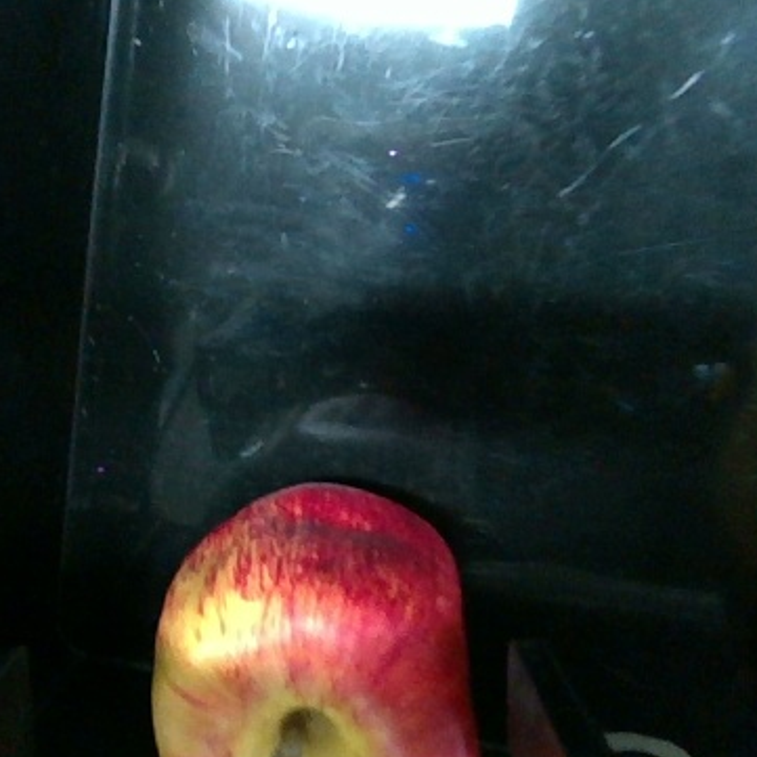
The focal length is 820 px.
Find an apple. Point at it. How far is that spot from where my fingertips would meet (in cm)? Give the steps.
Where the fingertips would meet: at (274, 662), depth ~ 16.4 cm
Apple: at (315, 728), depth ~ 15.2 cm
Ahead = object depth - fingertip depth = 15.2 - 16.4 = -1.2 cm
Right of the fingertips ~ 0.9 cm
Down from the fingertips ~ 0.8 cm
Total distance = sqrt(ahead**2 + right**2 + down**2) = sqrt((-1.2)**2 + 0.9**2 + 0.8**2) = 1.7 cm
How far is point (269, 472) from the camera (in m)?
0.204
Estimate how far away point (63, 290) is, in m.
0.186
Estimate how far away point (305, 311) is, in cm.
19.3
